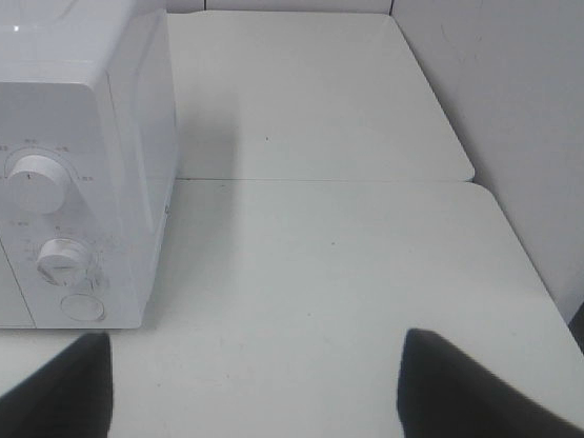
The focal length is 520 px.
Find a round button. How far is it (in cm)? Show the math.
Pixel: (37, 183)
Opposite edges: (25, 210), (50, 159)
Span in pixels = √((50 − 25)² + (210 − 159)²) = 57 px
Physical span ≈ 3.9 cm
Distance from the camera = focal length × physical span / span in pixels = 520 × 3.9 / 57 = 35.6 cm
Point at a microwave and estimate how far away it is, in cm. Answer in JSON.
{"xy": [48, 144], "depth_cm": 33.9}
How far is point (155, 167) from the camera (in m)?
0.506
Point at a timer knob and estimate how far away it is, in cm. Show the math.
Pixel: (64, 260)
Opposite edges: (57, 284), (72, 240)
Span in pixels = √((72 − 57)² + (284 − 240)²) = 46 px
Physical span ≈ 3.7 cm
Distance from the camera = focal length × physical span / span in pixels = 520 × 3.7 / 46 = 41.8 cm
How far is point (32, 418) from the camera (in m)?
0.081
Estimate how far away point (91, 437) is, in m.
0.104
